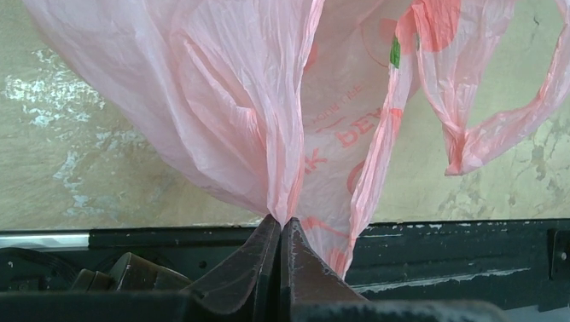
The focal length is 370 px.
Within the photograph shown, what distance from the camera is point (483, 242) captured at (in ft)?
1.41

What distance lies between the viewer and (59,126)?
0.27 metres

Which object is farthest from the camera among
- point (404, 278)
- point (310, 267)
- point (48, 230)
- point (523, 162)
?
point (523, 162)

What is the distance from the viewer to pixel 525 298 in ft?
1.50

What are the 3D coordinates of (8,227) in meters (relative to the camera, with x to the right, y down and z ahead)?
(-0.190, 0.046, 0.259)

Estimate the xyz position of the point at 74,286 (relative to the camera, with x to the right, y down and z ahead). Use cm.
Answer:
(-9.6, 5.8, 17.1)

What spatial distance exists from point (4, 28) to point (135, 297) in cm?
29.7

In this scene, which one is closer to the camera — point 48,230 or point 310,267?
point 310,267

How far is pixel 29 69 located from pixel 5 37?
0.02 m

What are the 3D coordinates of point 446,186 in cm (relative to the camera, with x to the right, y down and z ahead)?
(18.4, 3.0, 40.7)

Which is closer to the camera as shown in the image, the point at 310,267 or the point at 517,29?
the point at 310,267

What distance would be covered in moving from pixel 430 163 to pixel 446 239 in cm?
9.1

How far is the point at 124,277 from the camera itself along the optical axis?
0.555 ft

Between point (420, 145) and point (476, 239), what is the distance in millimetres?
142

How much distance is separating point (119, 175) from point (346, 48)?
0.716 ft

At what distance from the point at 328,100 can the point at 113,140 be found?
6.95 inches

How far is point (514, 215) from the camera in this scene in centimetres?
45.4

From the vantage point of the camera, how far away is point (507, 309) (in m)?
0.45

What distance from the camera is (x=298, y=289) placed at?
77 mm

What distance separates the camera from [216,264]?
1.002 feet

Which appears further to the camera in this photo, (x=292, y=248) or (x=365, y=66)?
(x=365, y=66)

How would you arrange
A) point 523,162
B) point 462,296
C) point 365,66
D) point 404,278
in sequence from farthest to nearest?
1. point 523,162
2. point 462,296
3. point 404,278
4. point 365,66

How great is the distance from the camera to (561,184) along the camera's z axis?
0.49 m
